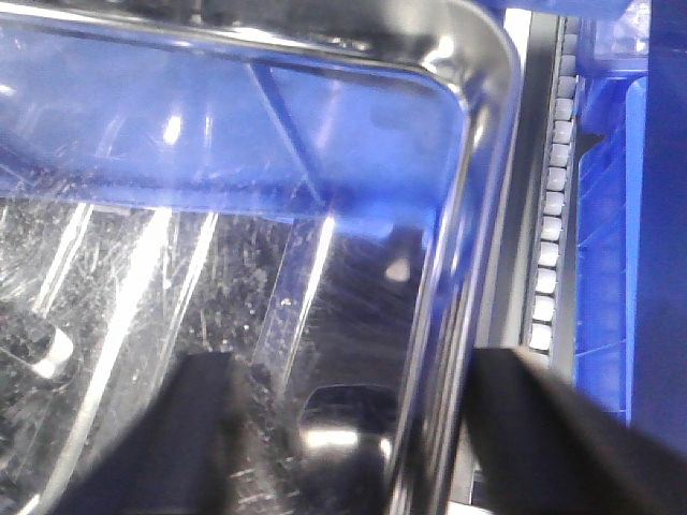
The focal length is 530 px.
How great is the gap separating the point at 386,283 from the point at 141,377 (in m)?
0.100

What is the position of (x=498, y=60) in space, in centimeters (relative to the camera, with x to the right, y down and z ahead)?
(4.3, -4.9, 14.8)

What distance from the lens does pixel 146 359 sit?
0.667ft

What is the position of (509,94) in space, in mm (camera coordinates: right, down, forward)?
(46, -40, 148)

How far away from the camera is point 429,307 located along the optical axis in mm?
171

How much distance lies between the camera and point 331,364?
18.7cm

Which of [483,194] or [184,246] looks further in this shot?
[184,246]

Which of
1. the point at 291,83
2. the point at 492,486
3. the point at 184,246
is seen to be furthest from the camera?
the point at 184,246

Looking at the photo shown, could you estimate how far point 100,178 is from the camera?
0.724ft

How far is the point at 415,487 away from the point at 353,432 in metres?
0.067

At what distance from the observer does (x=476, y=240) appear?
13.3 centimetres

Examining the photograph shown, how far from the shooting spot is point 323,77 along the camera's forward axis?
0.169m

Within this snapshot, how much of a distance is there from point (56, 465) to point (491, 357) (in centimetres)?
16.6

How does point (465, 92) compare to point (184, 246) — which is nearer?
point (465, 92)

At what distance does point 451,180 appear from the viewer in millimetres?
162

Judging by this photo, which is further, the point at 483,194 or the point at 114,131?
the point at 114,131

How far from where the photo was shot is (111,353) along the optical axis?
0.203 metres

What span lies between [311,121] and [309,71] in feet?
0.071

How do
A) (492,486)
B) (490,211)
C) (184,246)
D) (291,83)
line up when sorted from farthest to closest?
(184,246)
(291,83)
(490,211)
(492,486)

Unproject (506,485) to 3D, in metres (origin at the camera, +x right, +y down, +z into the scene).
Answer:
(0.025, 0.038, 0.083)

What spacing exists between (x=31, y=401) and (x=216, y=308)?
0.075 m

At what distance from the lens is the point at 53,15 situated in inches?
6.54

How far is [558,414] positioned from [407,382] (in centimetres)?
8.7
